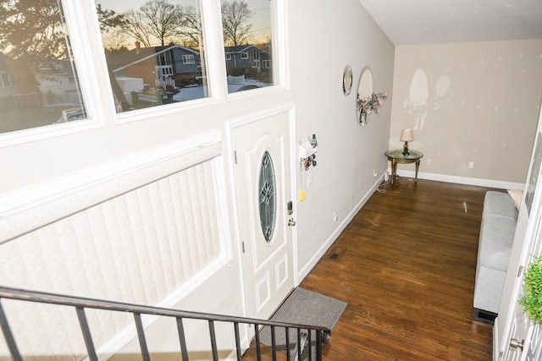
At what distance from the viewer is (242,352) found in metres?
3.29

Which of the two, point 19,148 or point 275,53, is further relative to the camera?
point 275,53

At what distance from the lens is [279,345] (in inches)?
133

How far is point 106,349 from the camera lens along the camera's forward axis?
1.99 metres

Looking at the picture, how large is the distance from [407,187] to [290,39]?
481 cm

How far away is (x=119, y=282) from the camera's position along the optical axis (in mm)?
2029

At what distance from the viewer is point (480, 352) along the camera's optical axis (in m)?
3.18

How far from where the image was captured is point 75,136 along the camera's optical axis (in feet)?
5.57

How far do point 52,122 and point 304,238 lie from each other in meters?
3.09

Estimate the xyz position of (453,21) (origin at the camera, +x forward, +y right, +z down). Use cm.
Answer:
(513, 269, -235)

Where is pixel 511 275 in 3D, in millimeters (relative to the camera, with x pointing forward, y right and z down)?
(2715, 1880, 740)

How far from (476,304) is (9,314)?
12.7ft

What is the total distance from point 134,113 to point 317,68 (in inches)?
97.8

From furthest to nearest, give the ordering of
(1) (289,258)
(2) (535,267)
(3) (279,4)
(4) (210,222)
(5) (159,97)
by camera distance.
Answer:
(1) (289,258)
(3) (279,4)
(4) (210,222)
(5) (159,97)
(2) (535,267)

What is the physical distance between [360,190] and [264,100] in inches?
137

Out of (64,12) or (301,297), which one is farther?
(301,297)

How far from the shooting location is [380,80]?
20.8ft

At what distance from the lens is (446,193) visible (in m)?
6.72

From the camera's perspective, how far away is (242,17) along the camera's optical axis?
2957 mm

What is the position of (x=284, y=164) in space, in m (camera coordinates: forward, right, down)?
(3.60, 0.14, -0.17)

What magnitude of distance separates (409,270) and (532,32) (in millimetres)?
4322

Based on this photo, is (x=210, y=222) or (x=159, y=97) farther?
(x=210, y=222)

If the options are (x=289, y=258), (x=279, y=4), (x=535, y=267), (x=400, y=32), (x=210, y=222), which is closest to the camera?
(x=535, y=267)
